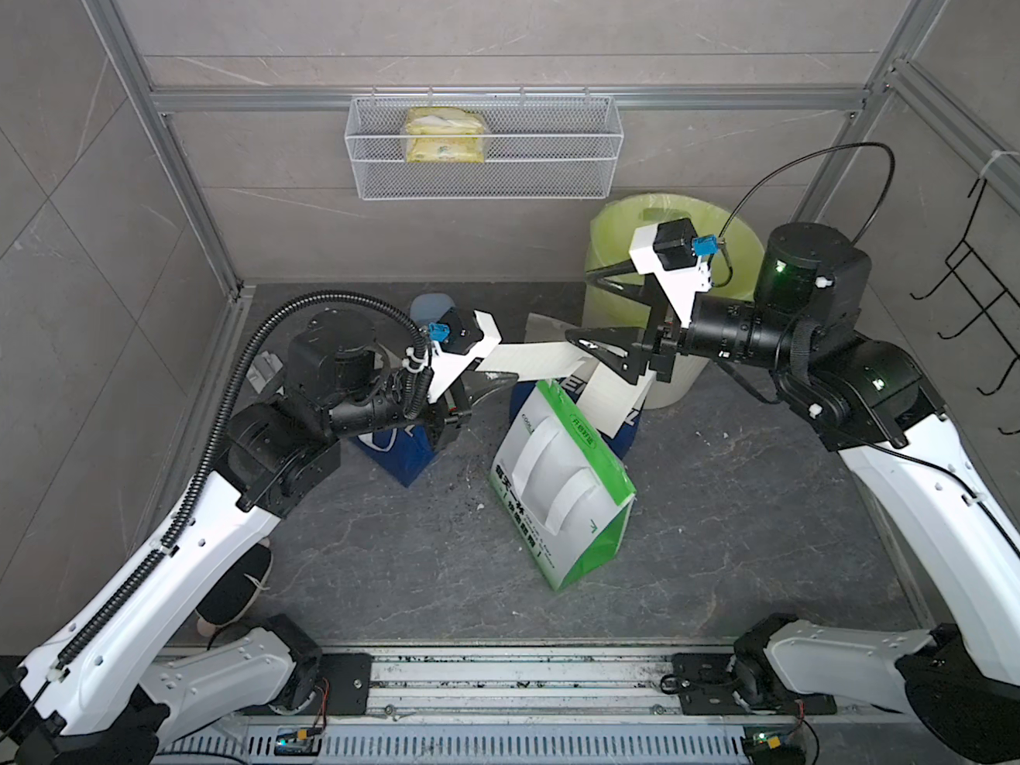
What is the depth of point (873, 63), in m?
0.906
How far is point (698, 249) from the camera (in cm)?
44.3
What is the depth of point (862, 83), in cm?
93.2
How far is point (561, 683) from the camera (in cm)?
76.4
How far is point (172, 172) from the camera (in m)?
1.018
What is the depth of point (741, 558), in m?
0.860
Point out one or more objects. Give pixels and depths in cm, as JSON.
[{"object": "green white paper bag", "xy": [568, 496], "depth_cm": 68.5}, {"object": "aluminium base rail", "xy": [358, 704], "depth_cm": 73.4}, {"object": "yellow wet wipes pack", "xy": [434, 135], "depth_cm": 88.7}, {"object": "white wire mesh basket", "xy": [524, 153], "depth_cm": 90.2}]
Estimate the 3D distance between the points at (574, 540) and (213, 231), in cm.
91.1
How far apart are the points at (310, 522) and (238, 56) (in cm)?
75.2
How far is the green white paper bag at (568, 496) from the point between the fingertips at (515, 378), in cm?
19.6
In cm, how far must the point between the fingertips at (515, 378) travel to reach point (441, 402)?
10.6
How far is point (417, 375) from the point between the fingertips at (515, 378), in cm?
11.4
